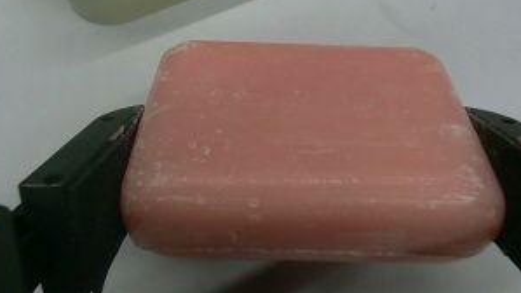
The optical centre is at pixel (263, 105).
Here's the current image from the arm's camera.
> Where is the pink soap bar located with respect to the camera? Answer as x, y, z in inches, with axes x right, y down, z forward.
(0.3, 0.4, 2.9)
